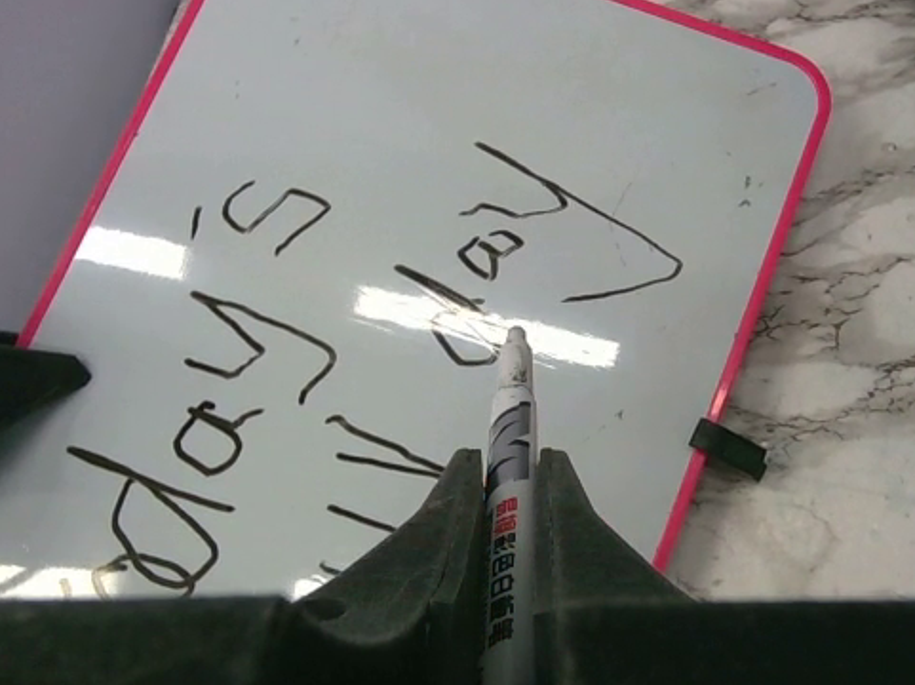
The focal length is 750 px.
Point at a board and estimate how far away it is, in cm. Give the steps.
Position in the image: (411, 141)
Edges: (83, 222), (688, 439)
Apparent size = √((688 - 83)² + (439 - 222)²) = 643 px
True size ≈ 29.7 cm
Distance from the camera = focal length × true size / apparent size = 750 × 29.7 / 643 = 34.6 cm
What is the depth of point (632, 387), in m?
0.324
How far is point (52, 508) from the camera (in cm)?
30.4
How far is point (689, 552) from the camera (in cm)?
33.3
